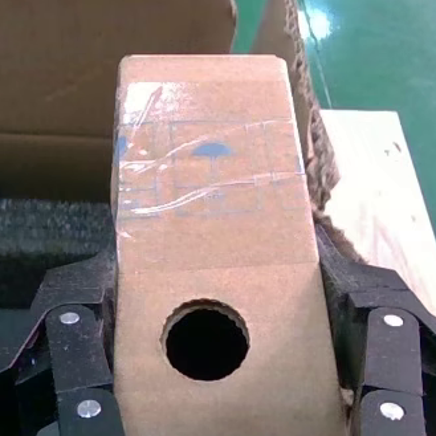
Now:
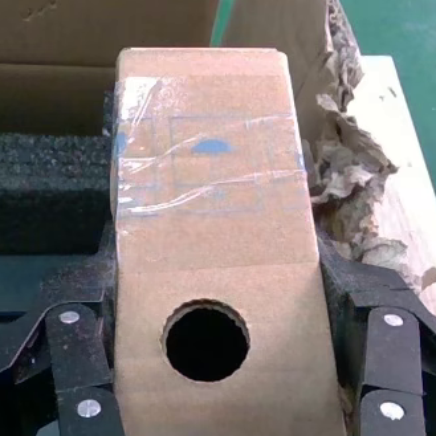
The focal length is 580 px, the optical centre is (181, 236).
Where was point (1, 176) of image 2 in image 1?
[20, 240]
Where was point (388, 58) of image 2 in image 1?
[393, 113]
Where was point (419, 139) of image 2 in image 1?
[423, 193]
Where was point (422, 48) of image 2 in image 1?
[427, 103]
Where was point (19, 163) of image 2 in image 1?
[36, 227]
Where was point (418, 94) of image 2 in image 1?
[422, 148]
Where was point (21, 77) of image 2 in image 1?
[42, 146]
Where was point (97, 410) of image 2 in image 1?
on the gripper
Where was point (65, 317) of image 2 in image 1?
on the gripper
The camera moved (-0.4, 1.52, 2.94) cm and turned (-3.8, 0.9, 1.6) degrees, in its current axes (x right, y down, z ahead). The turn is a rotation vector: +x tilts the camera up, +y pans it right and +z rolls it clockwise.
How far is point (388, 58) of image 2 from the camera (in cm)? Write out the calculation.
Match in image 1: (393, 113)
Lens distortion: small
Corrected for the turn = (393, 113) rotated by (3.8, -0.9, -1.6) degrees = (382, 67)
Shift in y = 67 - 58 = 9 px, too small to triangulate
Depth by eye ≈ 147.3 cm
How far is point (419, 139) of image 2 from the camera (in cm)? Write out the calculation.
Match in image 1: (423, 193)
Lens distortion: small
Corrected for the turn = (423, 193) rotated by (3.8, -0.9, -1.6) degrees = (412, 148)
Shift in y = 148 - 139 = 9 px, too small to triangulate
Depth by eye ≈ 142.7 cm
